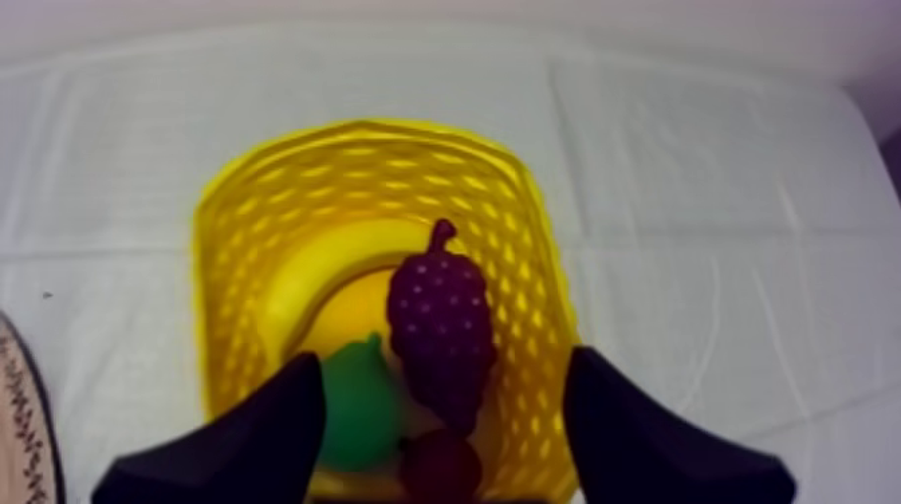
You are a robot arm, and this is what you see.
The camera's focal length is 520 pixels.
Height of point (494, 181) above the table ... 8 cm
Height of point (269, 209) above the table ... 7 cm
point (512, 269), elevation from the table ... 5 cm
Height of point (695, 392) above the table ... 0 cm
